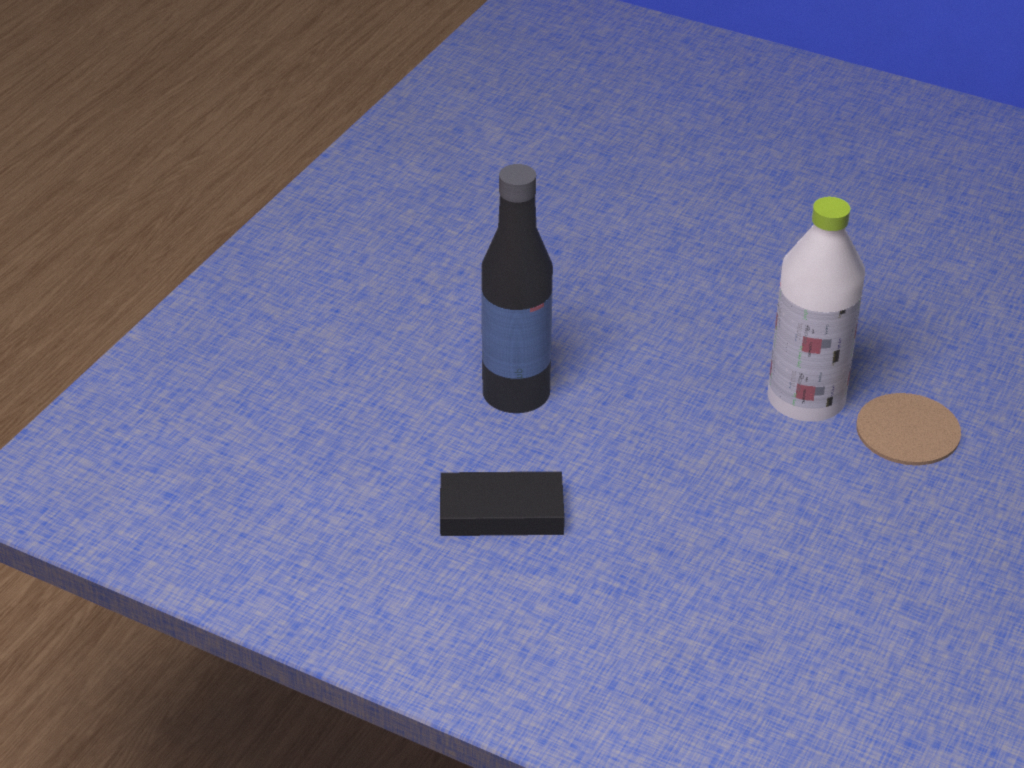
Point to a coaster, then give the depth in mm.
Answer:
(908,429), 1696 mm

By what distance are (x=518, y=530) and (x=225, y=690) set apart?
79.1 cm

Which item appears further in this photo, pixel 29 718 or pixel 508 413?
pixel 29 718

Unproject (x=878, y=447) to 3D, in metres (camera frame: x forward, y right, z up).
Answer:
(1.679, 0.312, -0.054)

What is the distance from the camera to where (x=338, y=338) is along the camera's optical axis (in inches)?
70.62

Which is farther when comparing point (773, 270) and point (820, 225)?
point (773, 270)

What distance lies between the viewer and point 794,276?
1627 mm

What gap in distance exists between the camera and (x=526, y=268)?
1622 millimetres

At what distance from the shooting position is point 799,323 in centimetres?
164.7

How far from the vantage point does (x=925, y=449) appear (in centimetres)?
167.7

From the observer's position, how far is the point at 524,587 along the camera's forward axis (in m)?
1.559

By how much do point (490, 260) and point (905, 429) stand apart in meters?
0.389

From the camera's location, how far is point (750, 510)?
5.334 feet

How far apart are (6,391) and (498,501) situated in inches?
49.95

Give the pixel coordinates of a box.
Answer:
[501, 503]

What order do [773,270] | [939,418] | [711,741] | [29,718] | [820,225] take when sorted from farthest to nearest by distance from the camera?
[29,718] > [773,270] > [939,418] > [820,225] > [711,741]

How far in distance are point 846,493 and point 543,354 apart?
28.1 centimetres

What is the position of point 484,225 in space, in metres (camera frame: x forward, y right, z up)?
(1.927, -0.027, 0.155)

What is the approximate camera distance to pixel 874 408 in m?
1.717
